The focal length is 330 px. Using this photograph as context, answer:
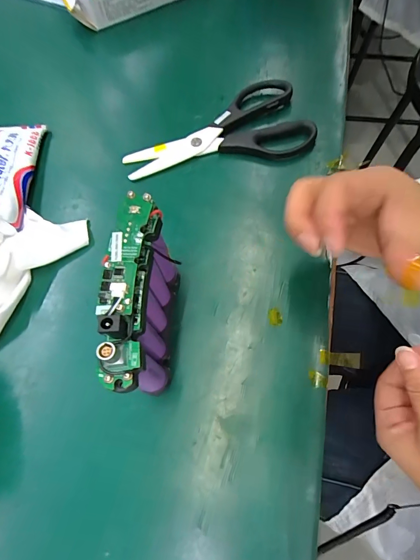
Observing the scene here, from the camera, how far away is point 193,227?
310 millimetres

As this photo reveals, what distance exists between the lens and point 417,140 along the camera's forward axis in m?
0.598

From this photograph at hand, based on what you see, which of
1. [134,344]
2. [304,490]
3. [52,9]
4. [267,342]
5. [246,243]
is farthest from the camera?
[52,9]

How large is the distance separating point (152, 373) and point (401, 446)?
0.598 ft

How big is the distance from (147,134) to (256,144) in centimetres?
11.5

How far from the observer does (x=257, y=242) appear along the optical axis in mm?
295

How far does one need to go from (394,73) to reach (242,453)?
1637 mm

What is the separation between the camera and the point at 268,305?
0.885 ft

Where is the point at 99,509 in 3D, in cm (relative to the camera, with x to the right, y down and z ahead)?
(-7.5, 15.8, 21.9)

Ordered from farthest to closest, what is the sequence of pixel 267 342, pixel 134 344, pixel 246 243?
1. pixel 246 243
2. pixel 267 342
3. pixel 134 344

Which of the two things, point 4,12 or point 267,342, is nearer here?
point 267,342

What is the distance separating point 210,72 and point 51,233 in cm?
25.6

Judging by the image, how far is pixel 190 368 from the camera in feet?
0.829

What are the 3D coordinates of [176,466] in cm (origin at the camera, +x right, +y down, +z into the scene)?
(-2.3, 13.4, 22.6)

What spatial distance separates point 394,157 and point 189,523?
1.263 meters

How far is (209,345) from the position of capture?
0.260 m

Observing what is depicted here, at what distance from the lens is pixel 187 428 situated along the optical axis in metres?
0.236

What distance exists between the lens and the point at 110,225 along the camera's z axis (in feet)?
1.071

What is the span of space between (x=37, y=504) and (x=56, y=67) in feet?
1.496

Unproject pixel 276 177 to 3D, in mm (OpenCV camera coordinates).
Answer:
(66, -97, 327)

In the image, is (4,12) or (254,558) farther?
(4,12)

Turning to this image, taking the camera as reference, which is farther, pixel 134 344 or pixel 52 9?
pixel 52 9

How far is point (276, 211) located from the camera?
0.313 m
